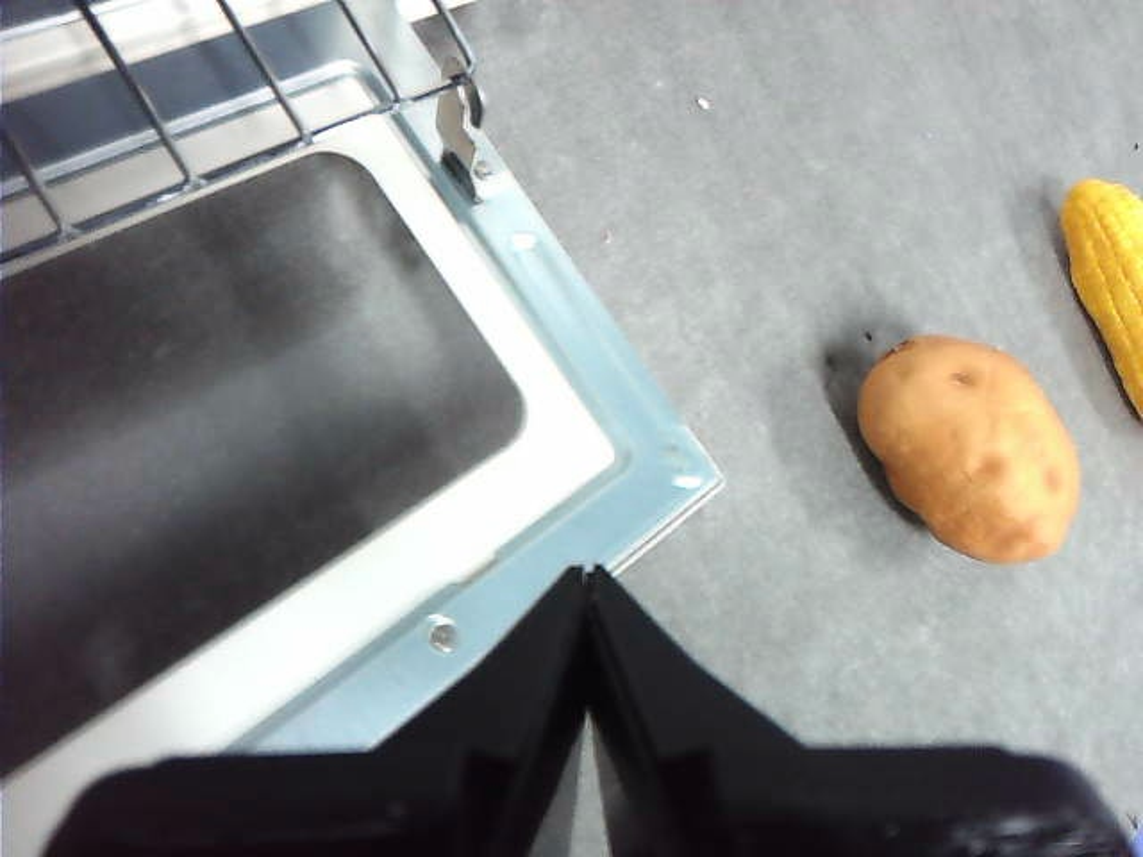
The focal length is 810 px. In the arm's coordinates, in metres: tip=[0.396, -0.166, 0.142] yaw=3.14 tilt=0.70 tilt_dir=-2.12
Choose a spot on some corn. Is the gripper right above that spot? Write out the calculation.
Corn: pixel (1101, 218)
Where the gripper would land: (453, 620)
Offset right in the picture ≈ 0.312 m
Offset up in the picture ≈ 0.180 m
Picture right, in the arm's axes = (cos(yaw), sin(yaw)) = (cos(3.14), sin(3.14)) = (-1.000, 0.002)
Picture up, in the arm's axes = (-sin(yaw), cos(yaw)) = (-0.002, -1.000)
Move = offset right × picture right + offset up × picture up = 0.312 × (-1.000, 0.002) + 0.180 × (-0.002, -1.000) = (-0.312, -0.179) m
New position = tip + move = (0.396, -0.166) + (-0.312, -0.179) = (0.084, -0.345) m
Length of the move = √((-0.312)² + (-0.179)²) = 0.360 m
Lined up (within 0.02 m)? 0.360 ≥ 0.02, so no
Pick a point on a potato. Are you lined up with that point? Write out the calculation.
Potato: pixel (974, 447)
Where the gripper would land: (453, 620)
Offset right in the picture ≈ 0.185 m
Offset up in the picture ≈ 0.057 m
Picture right, in the arm's axes = (cos(yaw), sin(yaw)) = (cos(3.14), sin(3.14)) = (-1.000, 0.002)
Picture up, in the arm's axes = (-sin(yaw), cos(yaw)) = (-0.002, -1.000)
Move = offset right × picture right + offset up × picture up = 0.185 × (-1.000, 0.002) + 0.057 × (-0.002, -1.000) = (-0.185, -0.057) m
New position = tip + move = (0.396, -0.166) + (-0.185, -0.057) = (0.211, -0.223) m
Length of the move = √((-0.185)² + (-0.057)²) = 0.194 m
Lined up (within 0.02 m)? 0.194 ≥ 0.02, so no
